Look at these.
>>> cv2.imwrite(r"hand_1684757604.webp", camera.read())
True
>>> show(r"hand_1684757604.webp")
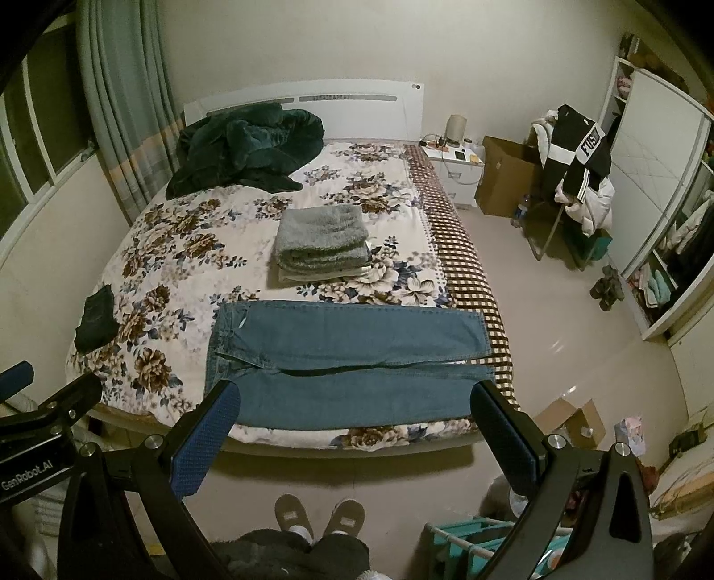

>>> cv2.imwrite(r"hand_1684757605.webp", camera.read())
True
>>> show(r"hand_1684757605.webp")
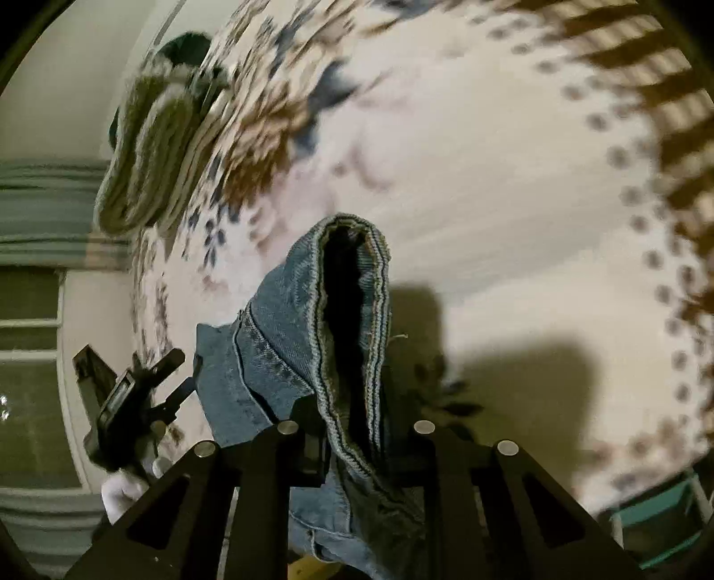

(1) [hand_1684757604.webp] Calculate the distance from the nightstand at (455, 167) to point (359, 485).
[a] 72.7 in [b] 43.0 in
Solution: [a] 72.7 in
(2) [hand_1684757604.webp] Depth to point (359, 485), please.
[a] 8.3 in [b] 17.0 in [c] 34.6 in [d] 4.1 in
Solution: [c] 34.6 in
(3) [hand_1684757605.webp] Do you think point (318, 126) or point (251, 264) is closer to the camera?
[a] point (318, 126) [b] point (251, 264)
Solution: [a] point (318, 126)
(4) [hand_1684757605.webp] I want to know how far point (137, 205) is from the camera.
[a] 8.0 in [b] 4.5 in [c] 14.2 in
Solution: [c] 14.2 in
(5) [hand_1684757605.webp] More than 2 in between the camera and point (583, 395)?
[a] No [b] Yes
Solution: [b] Yes
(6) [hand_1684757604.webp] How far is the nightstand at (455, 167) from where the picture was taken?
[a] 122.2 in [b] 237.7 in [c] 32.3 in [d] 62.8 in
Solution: [d] 62.8 in
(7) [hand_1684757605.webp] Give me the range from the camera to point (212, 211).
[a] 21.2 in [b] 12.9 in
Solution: [b] 12.9 in
